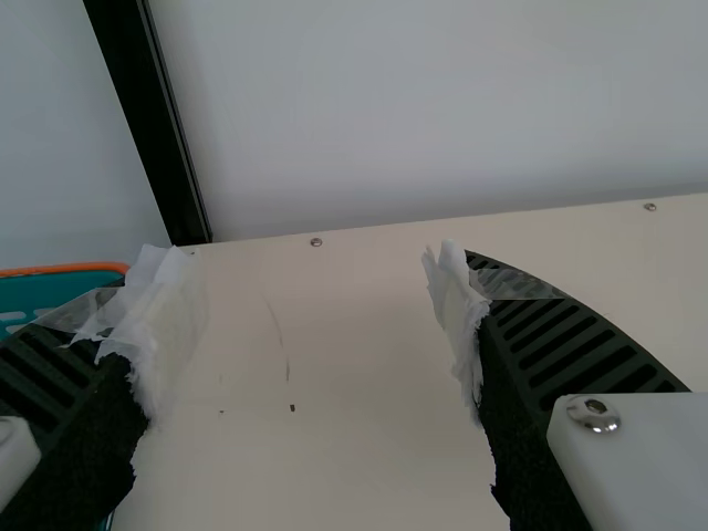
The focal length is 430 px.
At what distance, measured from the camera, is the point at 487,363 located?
9.4 cm

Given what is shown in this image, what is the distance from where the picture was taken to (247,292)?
1.445 ft

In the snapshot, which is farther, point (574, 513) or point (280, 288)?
point (280, 288)

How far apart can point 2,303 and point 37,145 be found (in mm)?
166

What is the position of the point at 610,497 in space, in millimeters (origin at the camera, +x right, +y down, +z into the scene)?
(34, 32, 57)

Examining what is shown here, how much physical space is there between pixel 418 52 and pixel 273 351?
33.0cm

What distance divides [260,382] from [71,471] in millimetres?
306

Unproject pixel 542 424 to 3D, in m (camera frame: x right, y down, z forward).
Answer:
(0.031, 0.028, 0.071)

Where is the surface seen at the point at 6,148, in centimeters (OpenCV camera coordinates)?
(-36.2, -11.4, 44.5)

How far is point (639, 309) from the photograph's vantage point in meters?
0.434

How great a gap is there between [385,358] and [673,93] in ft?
1.531

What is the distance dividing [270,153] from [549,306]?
0.437m

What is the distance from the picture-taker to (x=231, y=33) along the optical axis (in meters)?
0.404

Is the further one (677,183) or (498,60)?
(677,183)

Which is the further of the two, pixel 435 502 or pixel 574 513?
pixel 435 502

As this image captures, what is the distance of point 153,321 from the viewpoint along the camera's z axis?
0.096 metres

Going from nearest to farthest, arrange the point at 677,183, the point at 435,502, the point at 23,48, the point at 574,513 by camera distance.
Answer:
1. the point at 574,513
2. the point at 435,502
3. the point at 23,48
4. the point at 677,183

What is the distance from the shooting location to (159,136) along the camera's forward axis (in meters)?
0.417

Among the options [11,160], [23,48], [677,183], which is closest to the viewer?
[23,48]

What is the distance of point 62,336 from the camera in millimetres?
90

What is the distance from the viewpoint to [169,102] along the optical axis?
1.338ft

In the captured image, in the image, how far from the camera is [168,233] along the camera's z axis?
487 millimetres

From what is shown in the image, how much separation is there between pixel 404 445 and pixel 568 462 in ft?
0.969
